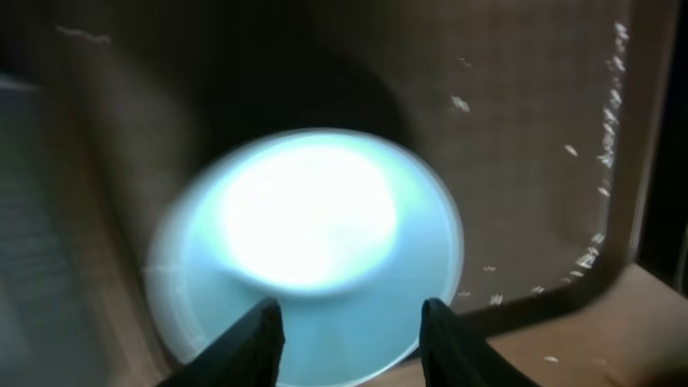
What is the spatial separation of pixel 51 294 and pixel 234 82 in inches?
4.69

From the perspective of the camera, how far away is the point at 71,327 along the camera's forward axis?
157mm

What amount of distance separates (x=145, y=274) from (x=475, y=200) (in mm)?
178

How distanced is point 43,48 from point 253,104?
0.260 feet

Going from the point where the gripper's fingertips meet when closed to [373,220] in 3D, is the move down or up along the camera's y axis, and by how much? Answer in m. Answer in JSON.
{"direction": "up", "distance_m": 0.020}

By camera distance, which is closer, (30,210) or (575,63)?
(30,210)

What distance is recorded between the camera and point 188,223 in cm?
16.6

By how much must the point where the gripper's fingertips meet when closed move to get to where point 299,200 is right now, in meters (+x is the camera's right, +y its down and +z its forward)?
(-0.022, -0.031, 0.076)

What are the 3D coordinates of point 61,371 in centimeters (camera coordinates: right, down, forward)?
(-13.5, 8.4, 16.4)

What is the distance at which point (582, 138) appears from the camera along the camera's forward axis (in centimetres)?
20.3

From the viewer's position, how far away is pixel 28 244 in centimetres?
13.4

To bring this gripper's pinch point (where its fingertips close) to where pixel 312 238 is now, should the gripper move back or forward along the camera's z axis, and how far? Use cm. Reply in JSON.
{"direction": "forward", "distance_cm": 8.2}

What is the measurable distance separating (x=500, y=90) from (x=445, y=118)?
0.033m

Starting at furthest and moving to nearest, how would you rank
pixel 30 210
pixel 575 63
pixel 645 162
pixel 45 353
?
pixel 645 162 → pixel 575 63 → pixel 45 353 → pixel 30 210

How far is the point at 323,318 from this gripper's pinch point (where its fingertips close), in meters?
0.090

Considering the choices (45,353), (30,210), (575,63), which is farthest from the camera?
(575,63)

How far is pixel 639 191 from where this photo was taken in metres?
0.212

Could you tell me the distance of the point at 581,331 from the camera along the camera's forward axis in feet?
0.845

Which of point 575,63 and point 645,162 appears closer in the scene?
point 575,63

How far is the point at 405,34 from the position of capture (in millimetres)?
163

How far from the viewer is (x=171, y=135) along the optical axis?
15.3 centimetres

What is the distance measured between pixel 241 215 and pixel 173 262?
4.1 cm

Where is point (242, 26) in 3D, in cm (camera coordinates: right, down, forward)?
(-4.4, -7.1, 14.7)

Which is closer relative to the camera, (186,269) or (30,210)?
(30,210)

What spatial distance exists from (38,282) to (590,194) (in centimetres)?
29.1

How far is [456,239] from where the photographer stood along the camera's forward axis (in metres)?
0.204

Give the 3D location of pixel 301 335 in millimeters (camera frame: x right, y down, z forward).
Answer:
(-22, 70, 172)
